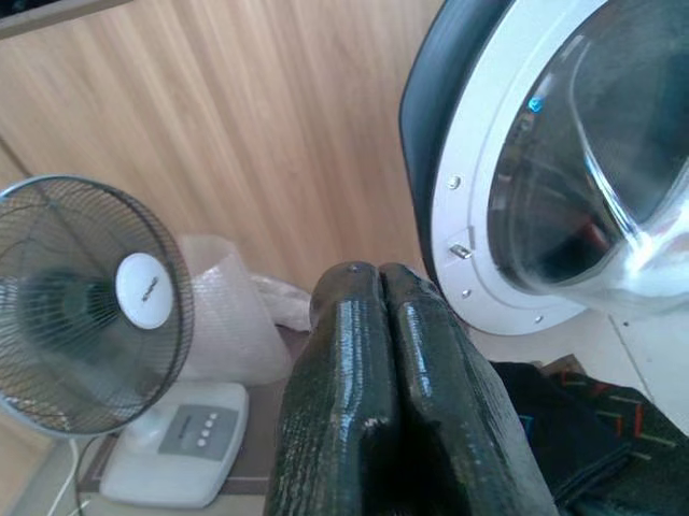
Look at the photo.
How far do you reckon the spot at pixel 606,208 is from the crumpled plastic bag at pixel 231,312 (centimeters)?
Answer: I'd say 63.8 cm.
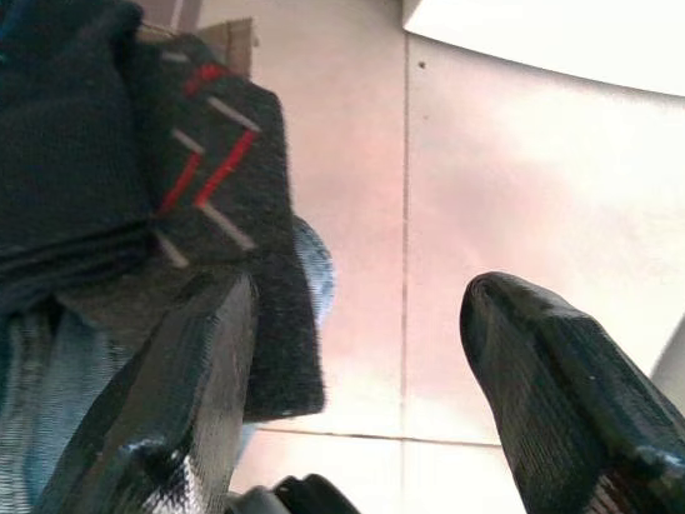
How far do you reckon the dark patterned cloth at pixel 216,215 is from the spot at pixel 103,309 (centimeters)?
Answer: I'd say 3.6 cm.
